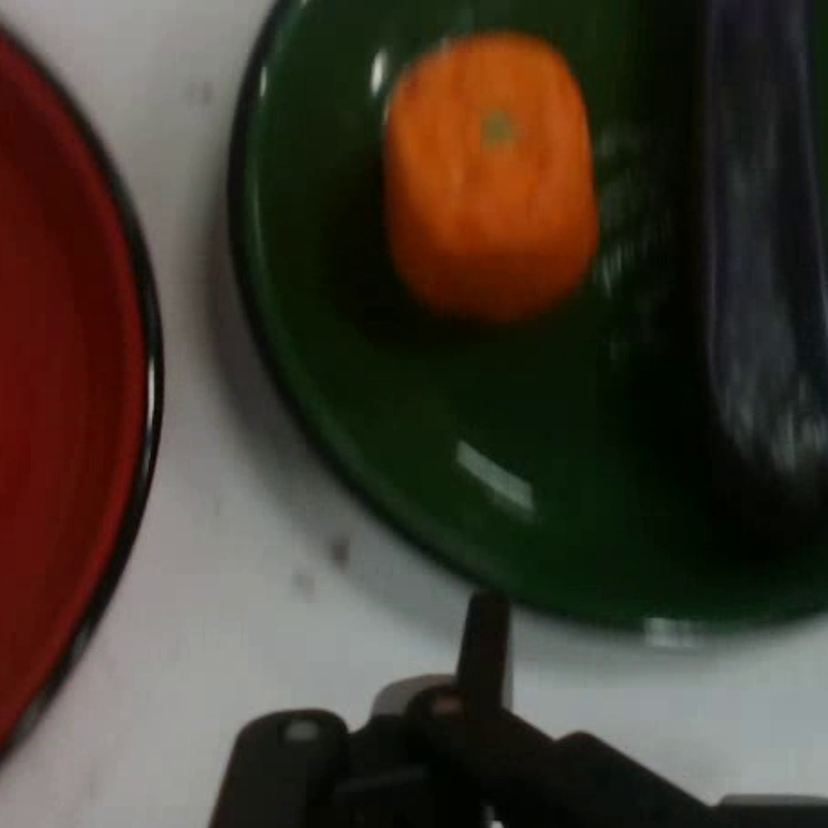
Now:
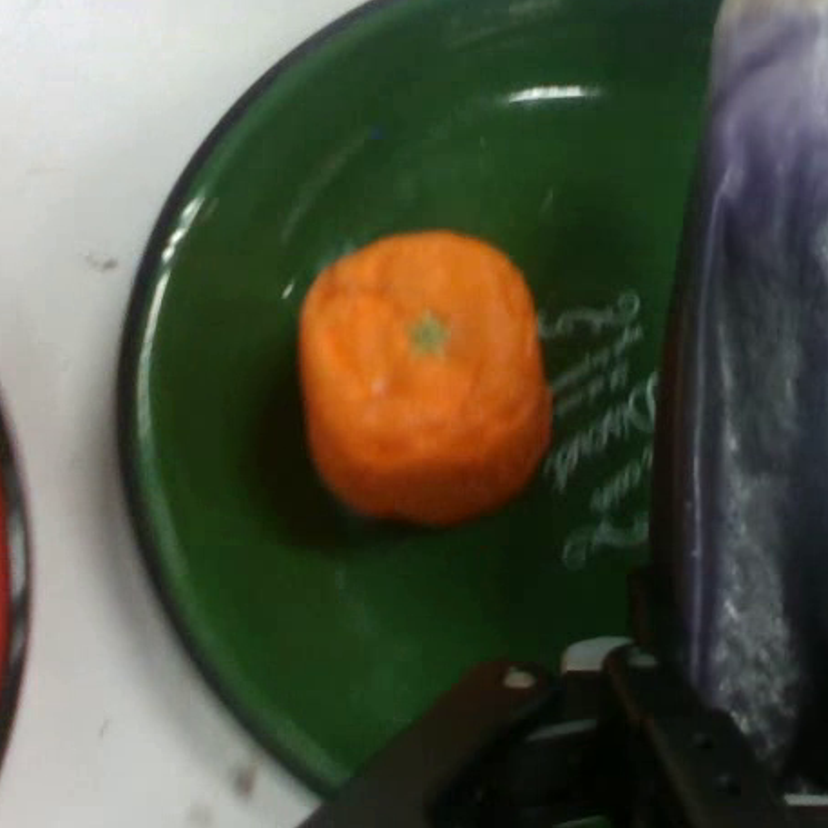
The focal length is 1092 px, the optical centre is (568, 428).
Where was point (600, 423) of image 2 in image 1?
[641, 235]
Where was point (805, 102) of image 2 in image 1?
out of view
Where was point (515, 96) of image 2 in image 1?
out of view
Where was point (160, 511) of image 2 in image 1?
[264, 304]
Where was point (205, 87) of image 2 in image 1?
out of view
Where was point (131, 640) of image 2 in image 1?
[237, 431]
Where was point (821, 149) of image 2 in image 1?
out of view
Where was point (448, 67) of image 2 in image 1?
out of view
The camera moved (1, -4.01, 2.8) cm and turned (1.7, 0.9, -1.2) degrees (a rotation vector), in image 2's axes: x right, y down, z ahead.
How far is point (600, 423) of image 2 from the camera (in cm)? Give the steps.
Match in image 1: (641, 235)
Lens distortion: small
Without the rotation = (641, 235) rotated by (-1.7, -0.9, 1.2) degrees = (627, 270)
Disparity in y = 270 - 423 = -153 px
Pixels from centre = 270 - 428 = -158 px
Depth = (focal length * move down - pixels from centre * move ahead) / disparity = (1092 * (-4.01) - (-158) * 2.8) / (-153) = (-4378.92 - (-442.4)) / (-153) = -3936.52 / (-153) = 25.7 cm
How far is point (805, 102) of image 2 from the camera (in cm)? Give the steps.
Match in image 1: out of view, so can't triangulate
Estimated depth: about 17.1 cm
